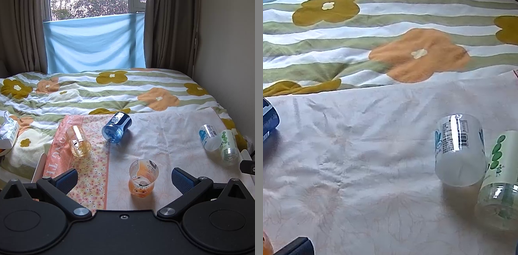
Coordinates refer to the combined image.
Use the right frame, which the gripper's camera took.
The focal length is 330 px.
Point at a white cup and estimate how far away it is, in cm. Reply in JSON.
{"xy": [460, 150], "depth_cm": 36.6}
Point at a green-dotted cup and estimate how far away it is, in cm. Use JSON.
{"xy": [509, 181], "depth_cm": 33.2}
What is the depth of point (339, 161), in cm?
43.2
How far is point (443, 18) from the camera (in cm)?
105.6
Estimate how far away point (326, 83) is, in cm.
81.1
